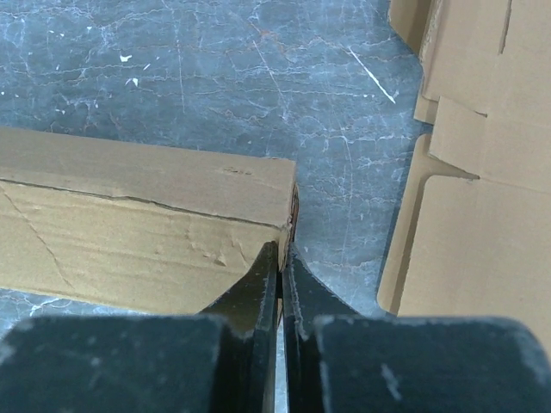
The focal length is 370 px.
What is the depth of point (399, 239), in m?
0.321
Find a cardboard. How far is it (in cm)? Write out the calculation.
Pixel: (129, 225)
Edge pixels: (91, 301), (110, 141)
Apparent span = √((110 - 91)² + (301 - 141)²) = 161 px
True span ≈ 7.0 cm
Distance = focal length · true span / apparent span = 370 · 7.0 / 161 = 16.1 cm
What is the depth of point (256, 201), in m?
0.143
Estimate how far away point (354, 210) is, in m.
0.335
